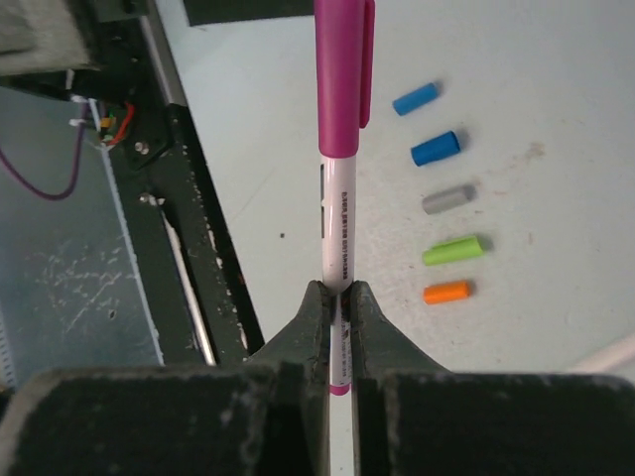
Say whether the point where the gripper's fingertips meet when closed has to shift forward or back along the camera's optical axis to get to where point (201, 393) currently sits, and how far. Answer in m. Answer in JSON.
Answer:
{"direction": "back", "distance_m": 0.115}

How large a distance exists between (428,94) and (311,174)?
115 millimetres

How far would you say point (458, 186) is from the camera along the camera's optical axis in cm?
29.1

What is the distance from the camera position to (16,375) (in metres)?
0.649

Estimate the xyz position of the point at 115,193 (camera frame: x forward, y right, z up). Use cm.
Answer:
(50.8, -23.3, 5.1)

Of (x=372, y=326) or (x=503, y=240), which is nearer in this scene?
(x=372, y=326)

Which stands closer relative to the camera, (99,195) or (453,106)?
(453,106)

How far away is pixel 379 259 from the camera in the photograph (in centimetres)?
32.7

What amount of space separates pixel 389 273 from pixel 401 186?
0.215 ft

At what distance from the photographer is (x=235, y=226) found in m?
0.408

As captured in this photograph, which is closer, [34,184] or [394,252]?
[394,252]

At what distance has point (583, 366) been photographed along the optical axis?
0.247 metres

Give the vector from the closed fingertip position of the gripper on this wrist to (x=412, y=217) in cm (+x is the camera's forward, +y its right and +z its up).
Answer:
(16.3, 6.1, 3.3)

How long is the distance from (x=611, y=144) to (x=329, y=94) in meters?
0.220

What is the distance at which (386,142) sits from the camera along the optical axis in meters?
0.322

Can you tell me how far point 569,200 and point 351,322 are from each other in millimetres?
216

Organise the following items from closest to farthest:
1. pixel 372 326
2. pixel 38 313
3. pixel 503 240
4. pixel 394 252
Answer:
pixel 372 326, pixel 503 240, pixel 394 252, pixel 38 313

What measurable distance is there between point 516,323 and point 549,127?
0.128m

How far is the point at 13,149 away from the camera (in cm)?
64.1

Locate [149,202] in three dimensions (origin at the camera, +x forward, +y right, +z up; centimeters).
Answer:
(47.0, -18.0, 3.8)

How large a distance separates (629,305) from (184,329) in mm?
384

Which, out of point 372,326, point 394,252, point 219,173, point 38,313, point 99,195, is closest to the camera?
point 372,326

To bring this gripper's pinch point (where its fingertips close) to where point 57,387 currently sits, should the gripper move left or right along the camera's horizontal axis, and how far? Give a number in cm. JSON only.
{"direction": "left", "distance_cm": 3.0}

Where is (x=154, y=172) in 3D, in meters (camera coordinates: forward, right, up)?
(0.468, -0.174, 0.071)

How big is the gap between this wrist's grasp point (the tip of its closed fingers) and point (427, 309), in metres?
0.177

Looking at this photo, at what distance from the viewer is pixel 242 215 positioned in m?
0.404

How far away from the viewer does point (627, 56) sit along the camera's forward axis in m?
0.236
